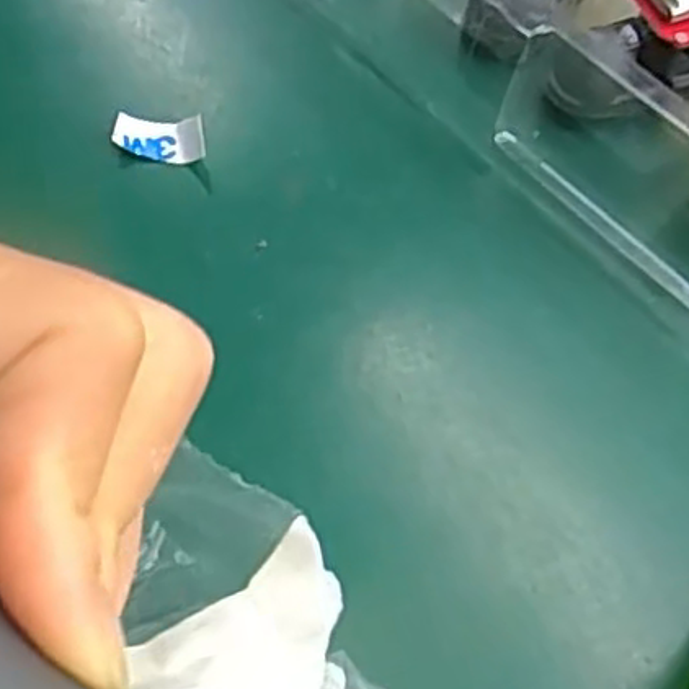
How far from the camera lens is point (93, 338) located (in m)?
0.125

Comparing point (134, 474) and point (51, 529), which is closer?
point (51, 529)

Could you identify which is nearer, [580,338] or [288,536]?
[288,536]

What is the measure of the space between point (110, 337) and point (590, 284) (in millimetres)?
133

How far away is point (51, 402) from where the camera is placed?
0.123m

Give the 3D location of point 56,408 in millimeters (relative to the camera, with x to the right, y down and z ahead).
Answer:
(-34, 8, 123)

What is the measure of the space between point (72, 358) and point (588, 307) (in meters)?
0.139

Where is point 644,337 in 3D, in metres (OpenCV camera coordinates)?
(0.063, -0.002, 0.227)

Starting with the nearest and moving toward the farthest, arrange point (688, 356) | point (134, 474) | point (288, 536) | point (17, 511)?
point (17, 511), point (134, 474), point (288, 536), point (688, 356)

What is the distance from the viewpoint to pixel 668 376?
0.741ft

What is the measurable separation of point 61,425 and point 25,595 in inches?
0.78

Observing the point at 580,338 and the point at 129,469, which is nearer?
the point at 129,469

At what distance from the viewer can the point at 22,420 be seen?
0.122m

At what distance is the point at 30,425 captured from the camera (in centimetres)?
12.2

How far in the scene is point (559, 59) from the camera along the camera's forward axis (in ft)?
0.769

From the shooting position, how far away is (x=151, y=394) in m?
0.145

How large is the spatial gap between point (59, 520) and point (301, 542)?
0.058 meters

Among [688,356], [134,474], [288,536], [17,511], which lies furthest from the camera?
[688,356]

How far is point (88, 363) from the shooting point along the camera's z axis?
12.5cm

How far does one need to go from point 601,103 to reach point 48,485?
6.27 inches

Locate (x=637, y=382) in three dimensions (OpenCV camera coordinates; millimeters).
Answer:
(62, 8, 229)

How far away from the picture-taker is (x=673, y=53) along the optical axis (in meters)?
0.225
